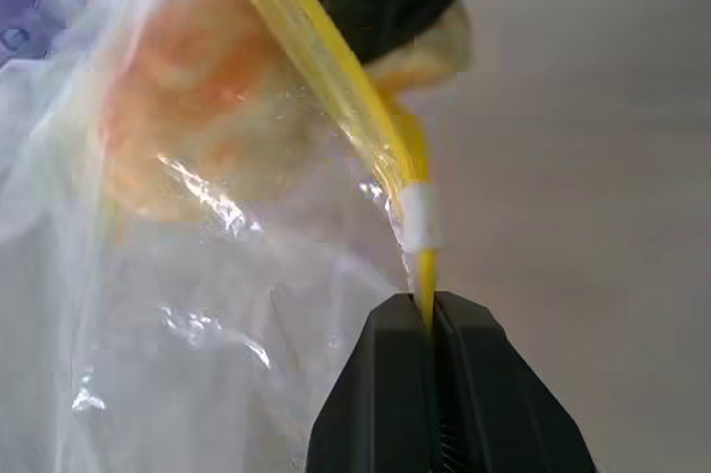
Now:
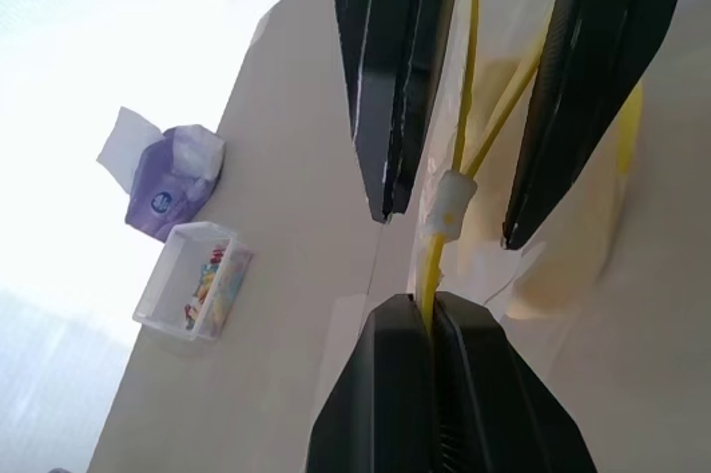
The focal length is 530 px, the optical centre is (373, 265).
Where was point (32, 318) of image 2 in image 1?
out of view
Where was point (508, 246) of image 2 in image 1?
moved
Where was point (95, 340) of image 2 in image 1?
out of view
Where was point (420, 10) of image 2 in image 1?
moved
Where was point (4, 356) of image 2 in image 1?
out of view
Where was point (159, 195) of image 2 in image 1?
[22, 25]
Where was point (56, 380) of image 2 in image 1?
out of view
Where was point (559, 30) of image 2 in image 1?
on the gripper
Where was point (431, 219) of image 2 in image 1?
moved
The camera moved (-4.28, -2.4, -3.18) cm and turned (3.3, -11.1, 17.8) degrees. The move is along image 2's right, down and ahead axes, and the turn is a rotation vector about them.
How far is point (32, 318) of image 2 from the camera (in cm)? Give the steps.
Same point in image 1: out of view, so can't triangulate
Depth by eye ~ 76.6 cm
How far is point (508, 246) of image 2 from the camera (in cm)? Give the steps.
Same point in image 1: it moved, so can't triangulate
Depth by eye ~ 9.8 cm
